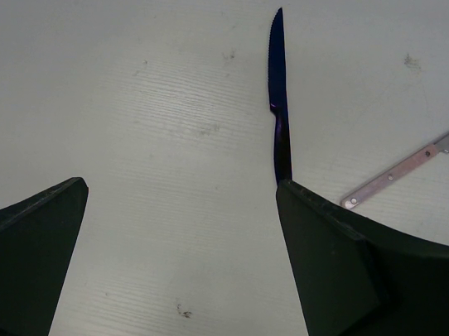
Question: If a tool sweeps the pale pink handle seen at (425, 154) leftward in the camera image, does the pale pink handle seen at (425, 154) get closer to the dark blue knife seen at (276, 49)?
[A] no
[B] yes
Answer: [B] yes

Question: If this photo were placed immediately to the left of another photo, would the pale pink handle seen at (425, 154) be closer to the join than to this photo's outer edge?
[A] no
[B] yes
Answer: [B] yes

